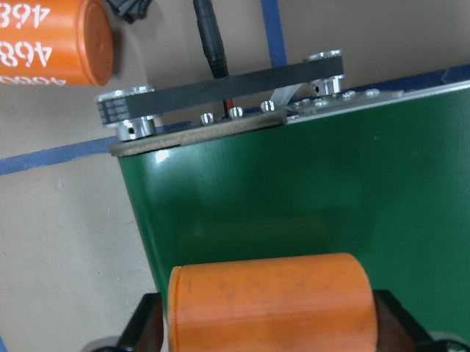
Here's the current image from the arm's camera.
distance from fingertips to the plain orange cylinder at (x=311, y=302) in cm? 3 cm
